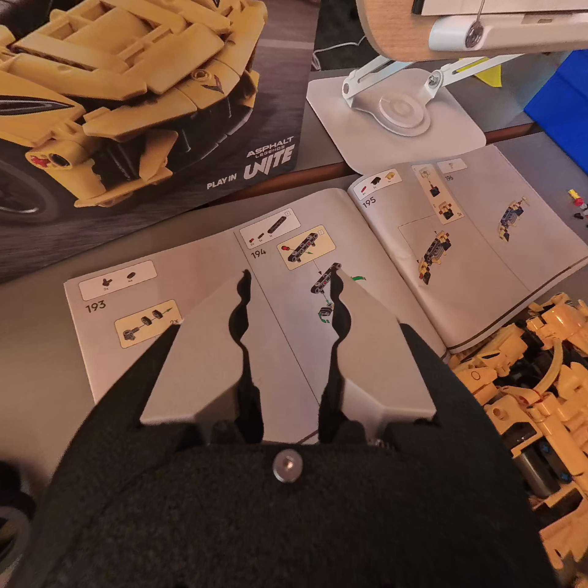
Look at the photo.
How far back from the lens is the point at 7,286? Measure in m. Leave out the unit. 0.187
Estimate how far the point at 303,131 lies from the point at 296,207 in the physical scene. Measure in m. Leave out the unit. 0.126
Quick one: depth of the point at 516,61? Measure in m. Leave out the unit. 0.439
Give me the difference in range between the point at 303,131 and the point at 28,365, the first being farther. Measure in m. Leave out the unit. 0.122
